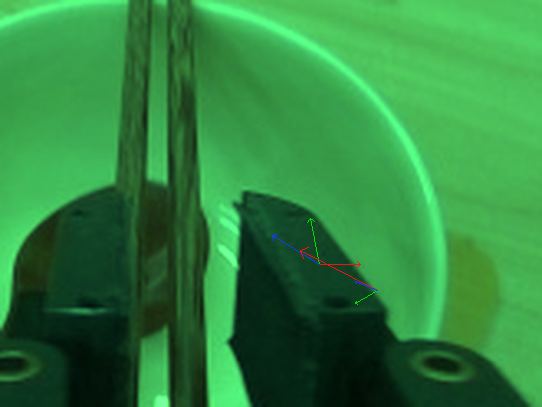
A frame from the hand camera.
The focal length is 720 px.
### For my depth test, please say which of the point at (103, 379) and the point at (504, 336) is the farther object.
point at (504, 336)

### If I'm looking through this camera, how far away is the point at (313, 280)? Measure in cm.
8.3

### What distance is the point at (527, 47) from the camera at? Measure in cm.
26.3

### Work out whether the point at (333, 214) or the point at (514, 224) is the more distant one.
point at (514, 224)

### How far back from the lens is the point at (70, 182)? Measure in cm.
18.6

